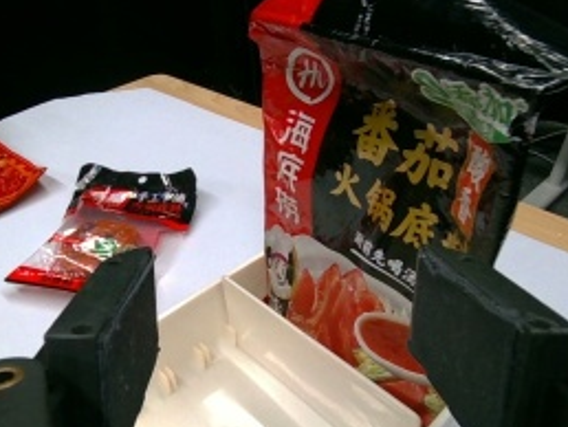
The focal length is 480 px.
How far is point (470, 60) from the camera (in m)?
0.122
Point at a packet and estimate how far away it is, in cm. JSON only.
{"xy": [128, 207], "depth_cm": 41.3}
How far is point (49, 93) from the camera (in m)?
1.353
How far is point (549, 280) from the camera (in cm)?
33.5
